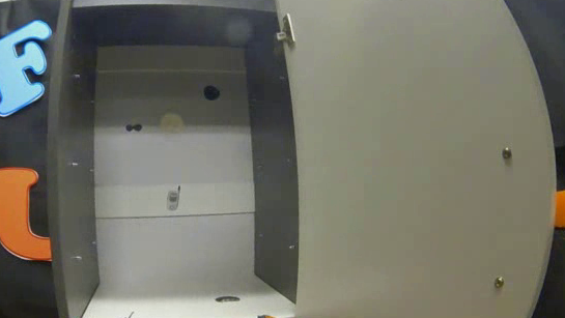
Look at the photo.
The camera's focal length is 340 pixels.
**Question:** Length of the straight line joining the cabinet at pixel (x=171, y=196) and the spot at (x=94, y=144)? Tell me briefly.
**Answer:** ~0.202 m

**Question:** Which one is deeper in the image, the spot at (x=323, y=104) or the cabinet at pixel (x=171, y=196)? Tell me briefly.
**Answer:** The cabinet at pixel (x=171, y=196) lies farther out.

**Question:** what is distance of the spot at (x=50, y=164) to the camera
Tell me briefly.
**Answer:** That's 0.323 m.

